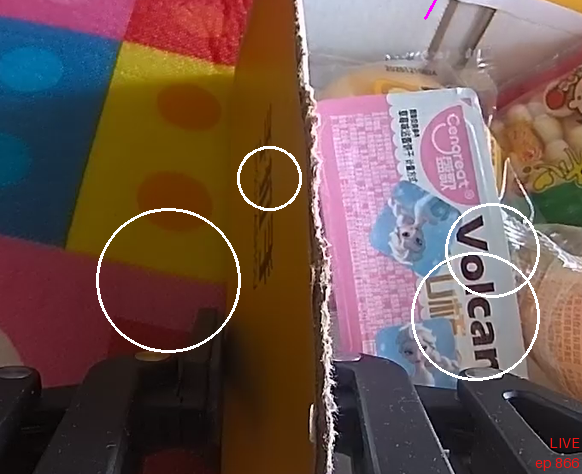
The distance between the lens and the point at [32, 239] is 17cm.
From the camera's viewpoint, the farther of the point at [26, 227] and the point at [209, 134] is the point at [209, 134].
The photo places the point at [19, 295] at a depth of 16cm.
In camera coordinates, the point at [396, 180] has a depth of 16cm.
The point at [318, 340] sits 9cm from the camera.
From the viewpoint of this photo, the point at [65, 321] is 16cm away.
